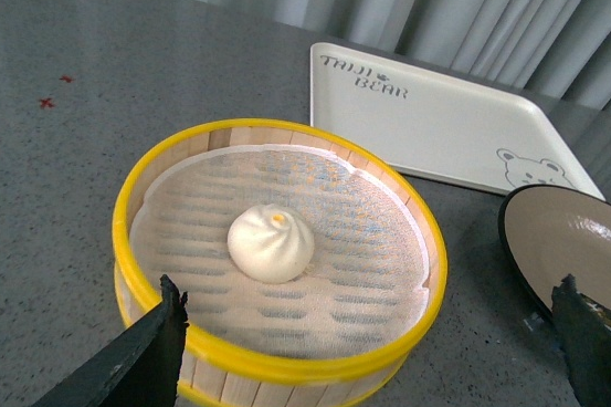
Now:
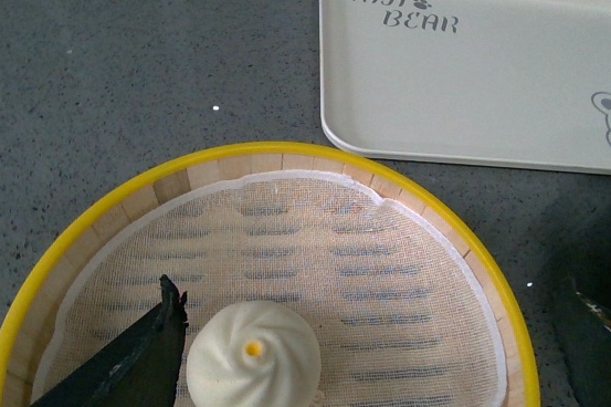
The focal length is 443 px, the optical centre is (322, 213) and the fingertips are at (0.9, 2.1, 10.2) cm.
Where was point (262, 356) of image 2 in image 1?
[283, 222]
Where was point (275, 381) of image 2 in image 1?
[289, 238]
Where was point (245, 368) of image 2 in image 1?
[273, 227]
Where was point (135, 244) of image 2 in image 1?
[189, 173]
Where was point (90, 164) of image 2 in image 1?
[143, 134]
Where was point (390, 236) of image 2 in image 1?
[358, 195]
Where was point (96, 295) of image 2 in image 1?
[164, 195]
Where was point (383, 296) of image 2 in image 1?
[352, 228]
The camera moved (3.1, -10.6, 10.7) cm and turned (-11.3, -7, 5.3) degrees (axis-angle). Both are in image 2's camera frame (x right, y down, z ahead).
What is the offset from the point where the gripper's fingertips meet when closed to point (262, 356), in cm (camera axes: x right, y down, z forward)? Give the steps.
In image 1: (283, 222)
Lens distortion: small
Without the rotation = (283, 222) rotated by (11.3, 7, -5.3) degrees = (334, 135)
Shift in y = 135 - 356 = -221 px
Pixels from centre = 135 - 213 = -78 px
Depth = (focal length * move down - pixels from centre * move ahead) / shift = (443 * (-10.6) - (-78) * 10.7) / (-221) = (-4695.8 - (-834.6)) / (-221) = -3861.2 / (-221) = 17.5 cm
Right of the camera = (x - centre x) * depth / focal length = (262 - 322) * 17.5 / 443 = -2.4 cm
Down from the camera = (y - centre y) * depth / focal length = (356 - 213) * 17.5 / 443 = 5.6 cm
Offset = (right, down, depth) - fingertips = (-2.4, 5.6, 17.5) - (0.9, 2.1, 10.2) = (-3.3, 3.5, 7.3) cm
Would the fingertips close on that exact spot? no
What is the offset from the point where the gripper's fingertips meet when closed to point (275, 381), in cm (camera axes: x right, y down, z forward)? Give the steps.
In image 1: (289, 238)
Lens distortion: small
Without the rotation = (289, 238) rotated by (11.3, 7, -5.3) degrees = (342, 151)
Shift in y = 151 - 381 = -230 px
Pixels from centre = 151 - 213 = -62 px
Depth = (focal length * move down - pixels from centre * move ahead) / shift = (443 * (-10.6) - (-62) * 10.7) / (-230) = (-4695.8 - (-663.4)) / (-230) = -4032.4 / (-230) = 17.5 cm
Right of the camera = (x - centre x) * depth / focal length = (275 - 322) * 17.5 / 443 = -1.9 cm
Down from the camera = (y - centre y) * depth / focal length = (381 - 213) * 17.5 / 443 = 6.6 cm
Offset = (right, down, depth) - fingertips = (-1.9, 6.6, 17.5) - (0.9, 2.1, 10.2) = (-2.8, 4.5, 7.3) cm
Would the fingertips close on that exact spot? no
